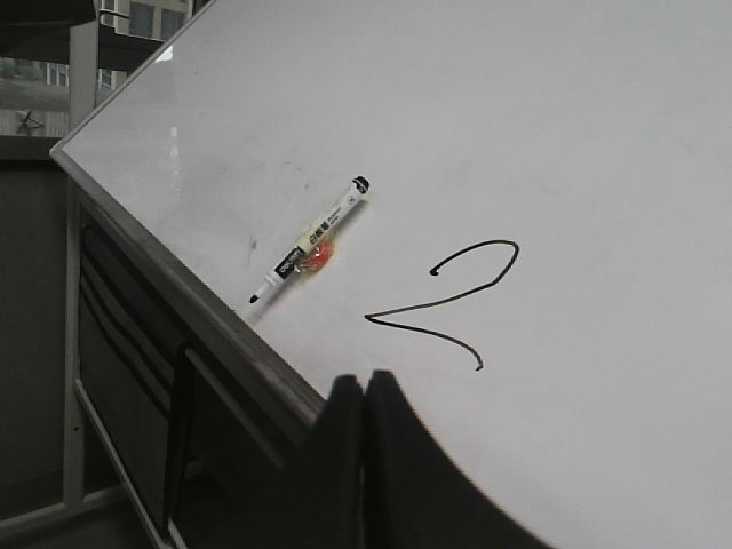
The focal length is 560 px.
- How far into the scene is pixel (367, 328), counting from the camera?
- 40.3 centimeters
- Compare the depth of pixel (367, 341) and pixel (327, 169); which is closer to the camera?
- pixel (367, 341)
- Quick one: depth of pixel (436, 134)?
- 48.7 centimeters
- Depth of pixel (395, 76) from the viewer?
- 56.3 centimeters
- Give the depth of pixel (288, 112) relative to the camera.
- 62.1 centimeters
